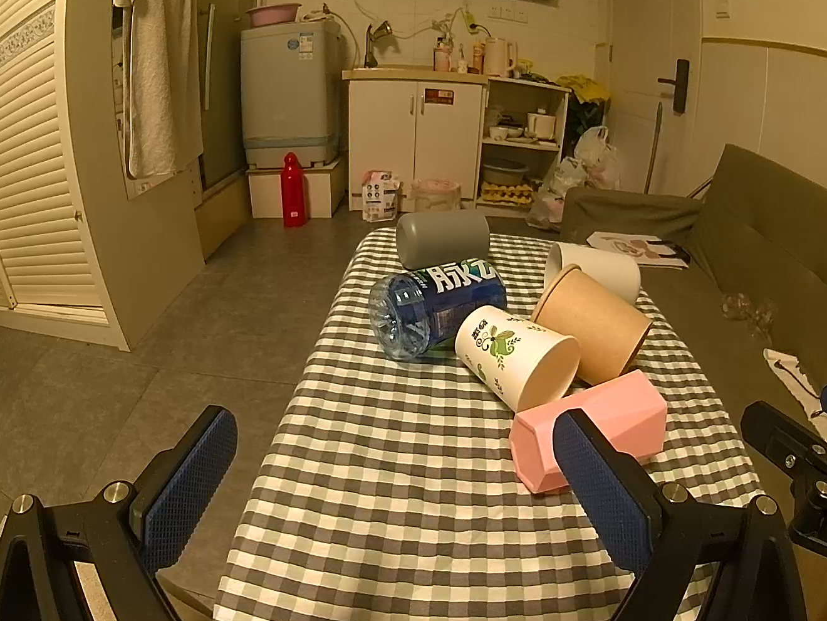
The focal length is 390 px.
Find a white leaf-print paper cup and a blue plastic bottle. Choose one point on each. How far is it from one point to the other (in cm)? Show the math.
White leaf-print paper cup: pixel (509, 355), depth: about 25.5 cm
Blue plastic bottle: pixel (433, 305), depth: about 30.0 cm
Gap across the image: about 5.9 cm
Depth gap = 30.0 - 25.5 = 4.5 cm
Total distance = sqrt(gap across the image^2 + depth gap^2) = sqrt(5.9^2 + 4.5^2) = 7.4 cm
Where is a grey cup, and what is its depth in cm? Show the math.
Position in the image: (443, 236)
Edges: (395, 244), (489, 228)
Span in pixels = sqrt((489 - 395)^2 + (244 - 228)^2) = 95 px
Physical span: about 11.4 cm
Distance = focal length * physical span / span in pixels = 390 * 11.4 / 95 = 46.8 cm
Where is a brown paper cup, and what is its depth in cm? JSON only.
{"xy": [593, 327], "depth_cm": 26.8}
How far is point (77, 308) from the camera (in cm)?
102.8
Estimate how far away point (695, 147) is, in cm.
112.3
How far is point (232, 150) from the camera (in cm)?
177.7
